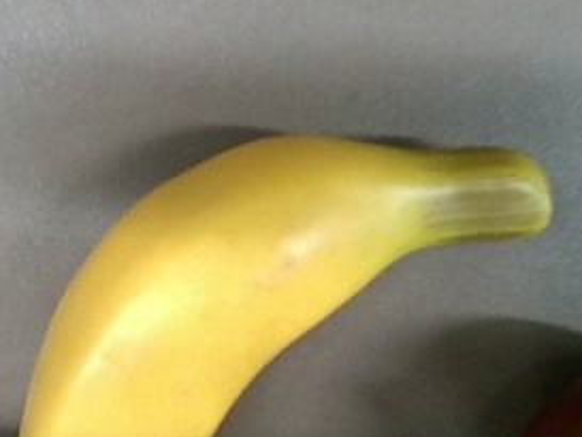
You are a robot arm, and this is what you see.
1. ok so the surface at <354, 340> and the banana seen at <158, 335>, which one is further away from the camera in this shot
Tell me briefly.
The surface at <354, 340>, it's more distant.
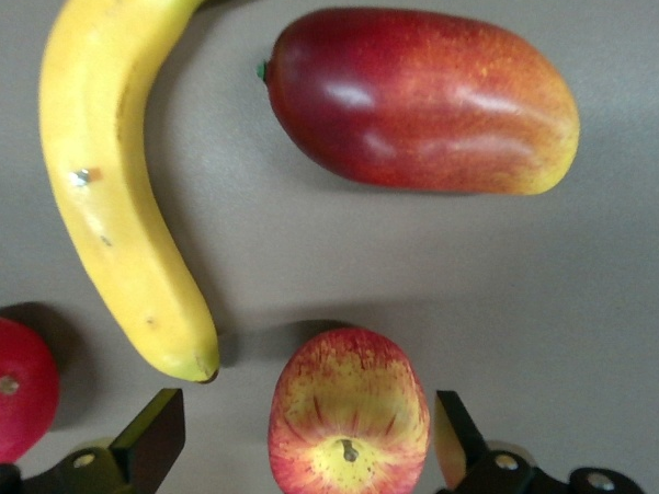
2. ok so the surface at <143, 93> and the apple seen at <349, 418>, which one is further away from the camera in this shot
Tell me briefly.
The surface at <143, 93>, it's more distant.
